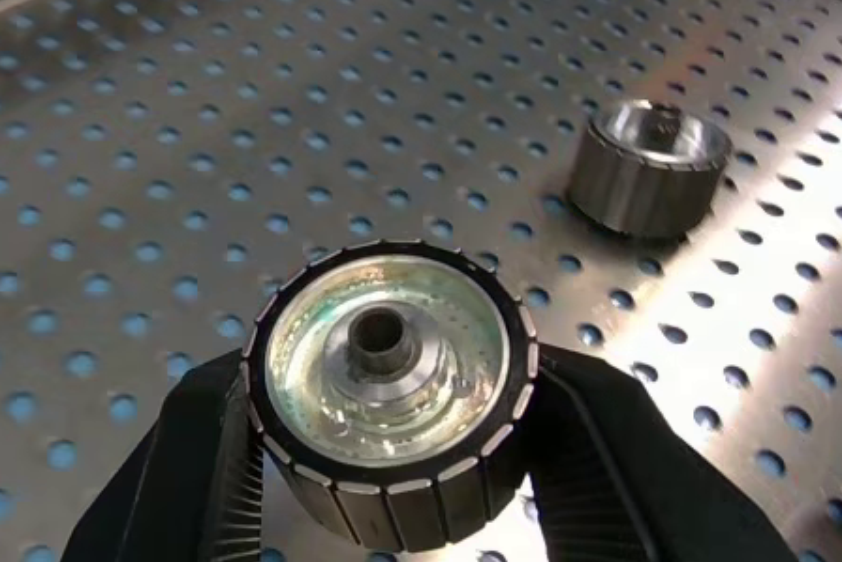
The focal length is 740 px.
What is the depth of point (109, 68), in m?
0.242
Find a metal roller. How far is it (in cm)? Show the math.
Pixel: (649, 166)
Edge pixels: (581, 144), (713, 194)
Size in pixels = √((713 − 581)² + (194 − 144)²) = 141 px
Real size ≈ 3.7 cm
Distance from the camera = focal length × real size / size in pixels = 740 × 3.7 / 141 = 19.4 cm
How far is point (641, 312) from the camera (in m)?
0.191
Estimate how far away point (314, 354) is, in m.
0.100
